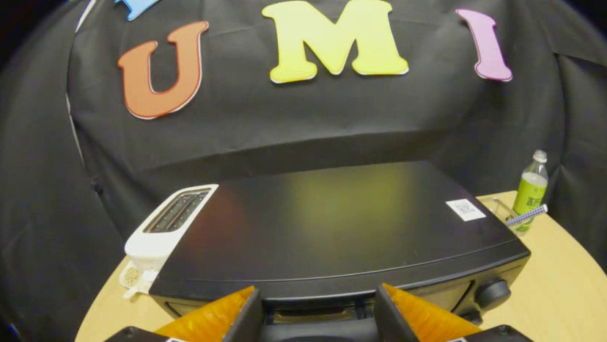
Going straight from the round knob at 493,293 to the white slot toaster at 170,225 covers 39.4 centimetres.
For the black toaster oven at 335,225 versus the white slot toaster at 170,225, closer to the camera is the black toaster oven.
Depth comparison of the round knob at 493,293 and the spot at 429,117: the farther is the spot at 429,117.
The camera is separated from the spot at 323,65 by 52.5 centimetres.
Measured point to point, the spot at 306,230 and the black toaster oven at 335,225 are 2.6 centimetres apart.
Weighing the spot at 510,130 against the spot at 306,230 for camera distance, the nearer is the spot at 306,230.
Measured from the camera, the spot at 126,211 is 61.0 centimetres away.
